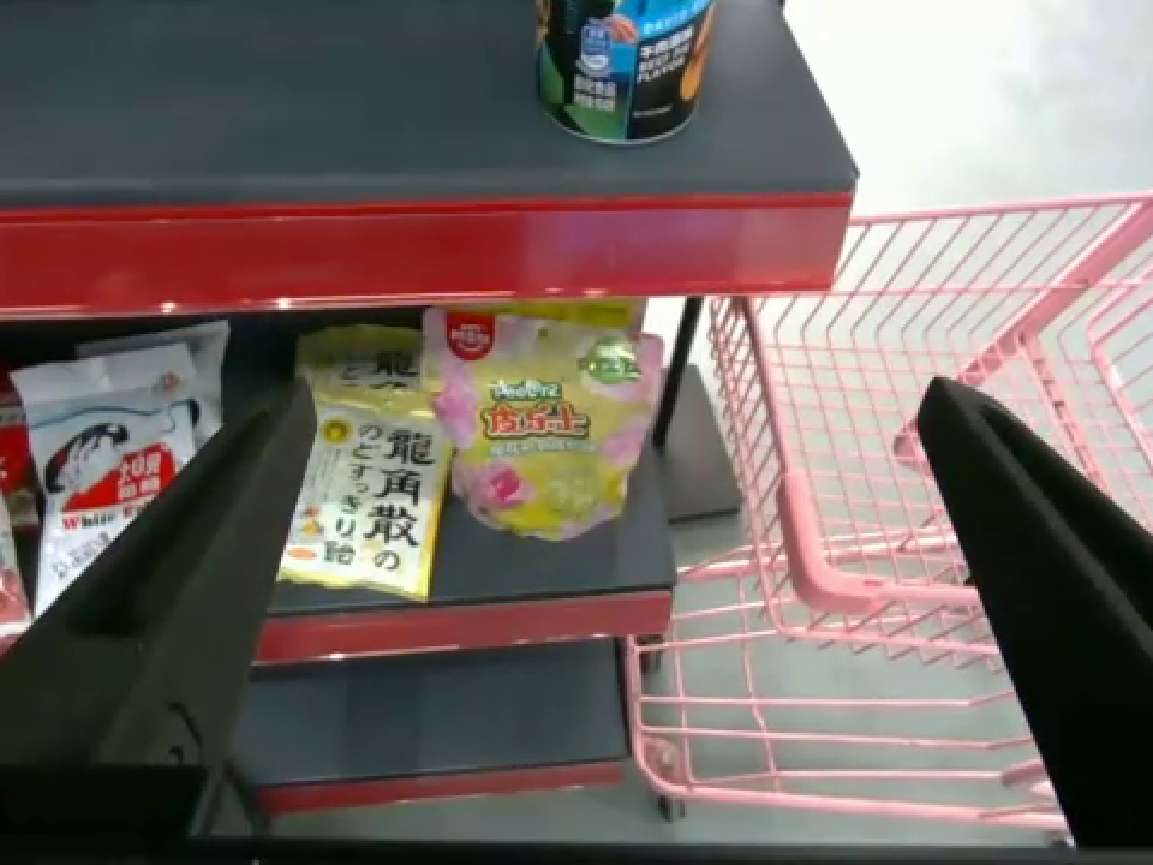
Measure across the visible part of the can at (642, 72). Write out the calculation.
Real size ~ 6.2 cm
Endpoints: (536, 72), (702, 72)
Size in pixels = 702 - 536 = 166 px
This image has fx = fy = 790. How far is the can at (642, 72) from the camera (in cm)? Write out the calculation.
Depth = focal length * real size / size in pixels = 790 * 6.2 / 166 = 29.5 cm
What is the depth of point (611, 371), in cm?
55.1
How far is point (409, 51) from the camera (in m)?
0.336
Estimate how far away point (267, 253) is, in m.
0.290
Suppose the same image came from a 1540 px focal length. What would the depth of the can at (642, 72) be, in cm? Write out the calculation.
Depth = focal length * real size / size in pixels = 1540 * 6.2 / 166 = 57.5 cm
